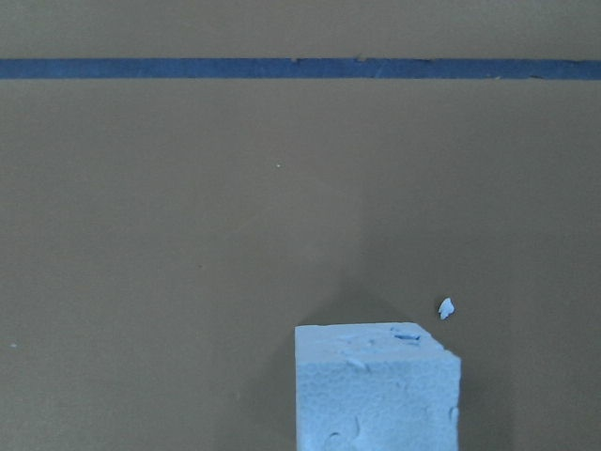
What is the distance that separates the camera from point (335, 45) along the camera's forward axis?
0.218 meters

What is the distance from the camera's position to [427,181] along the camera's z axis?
218mm

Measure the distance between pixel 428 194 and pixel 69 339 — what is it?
193 millimetres

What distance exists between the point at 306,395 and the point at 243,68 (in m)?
0.156

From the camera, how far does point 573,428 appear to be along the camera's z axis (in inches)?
8.61

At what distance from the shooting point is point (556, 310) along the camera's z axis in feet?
0.718

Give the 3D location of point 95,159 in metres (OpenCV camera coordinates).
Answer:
(-0.102, -0.034, 0.217)

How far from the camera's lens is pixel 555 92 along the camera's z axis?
0.219 meters

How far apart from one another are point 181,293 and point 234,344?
0.119 feet

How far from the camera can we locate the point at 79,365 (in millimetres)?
217

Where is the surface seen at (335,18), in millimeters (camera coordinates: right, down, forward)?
(17, -105, 218)

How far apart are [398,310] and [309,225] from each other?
0.201 ft

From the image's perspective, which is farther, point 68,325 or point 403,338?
point 68,325

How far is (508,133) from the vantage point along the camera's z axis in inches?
8.62

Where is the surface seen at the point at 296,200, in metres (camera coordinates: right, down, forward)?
(-0.002, -0.014, 0.218)

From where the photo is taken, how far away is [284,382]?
0.714ft

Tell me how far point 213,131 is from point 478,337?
0.168m

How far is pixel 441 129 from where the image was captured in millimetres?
218

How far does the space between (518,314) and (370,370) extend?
10.6cm

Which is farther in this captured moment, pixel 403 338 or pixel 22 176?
pixel 22 176

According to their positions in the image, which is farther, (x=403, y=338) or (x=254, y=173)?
(x=254, y=173)
